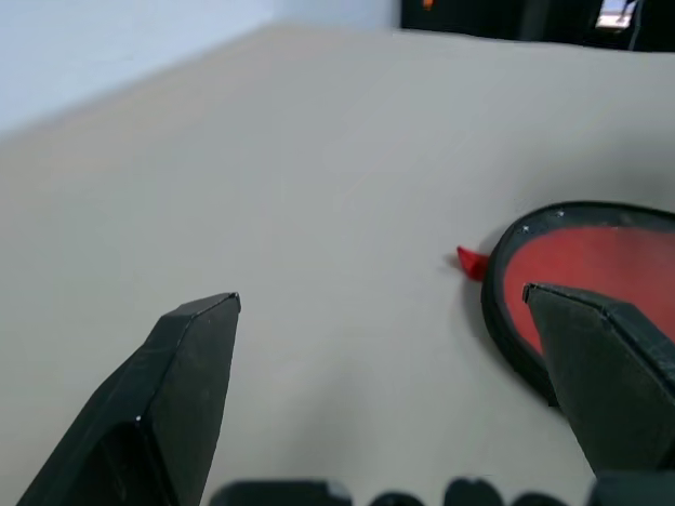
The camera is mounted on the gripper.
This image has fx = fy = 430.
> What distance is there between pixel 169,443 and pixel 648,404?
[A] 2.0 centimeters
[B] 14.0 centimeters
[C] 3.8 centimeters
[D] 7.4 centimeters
D
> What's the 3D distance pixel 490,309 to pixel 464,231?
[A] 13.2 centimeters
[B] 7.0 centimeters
B
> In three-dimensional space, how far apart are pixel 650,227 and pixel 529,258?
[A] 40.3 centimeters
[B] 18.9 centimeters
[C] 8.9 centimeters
C
